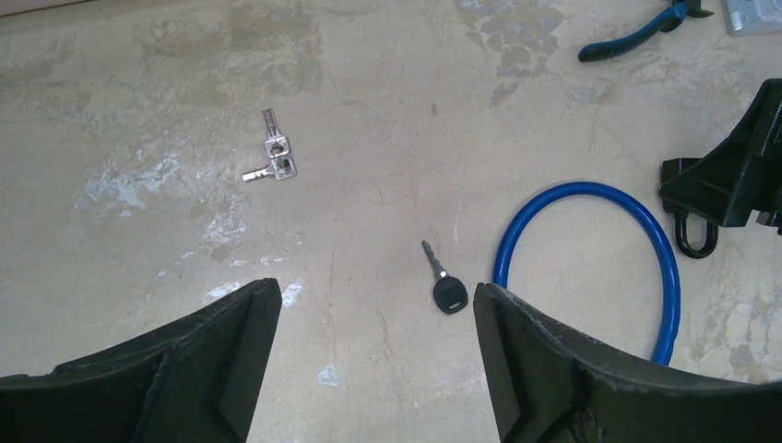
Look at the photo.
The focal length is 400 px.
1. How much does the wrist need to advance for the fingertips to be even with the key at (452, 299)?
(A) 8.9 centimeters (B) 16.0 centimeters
A
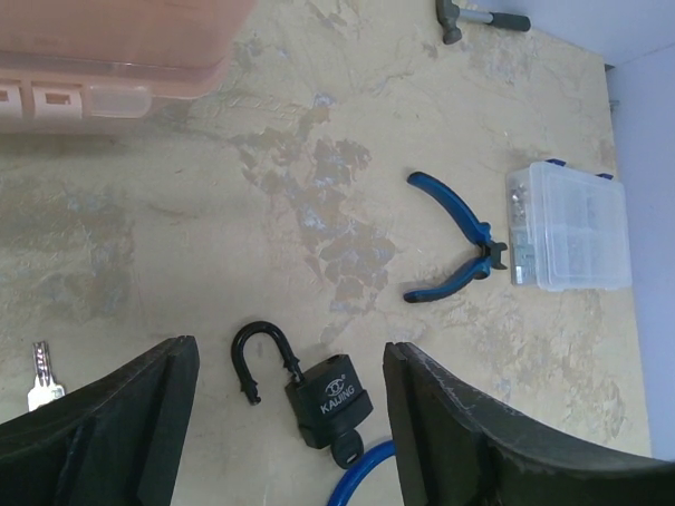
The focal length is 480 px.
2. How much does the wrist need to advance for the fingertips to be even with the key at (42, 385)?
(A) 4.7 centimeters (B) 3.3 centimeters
A
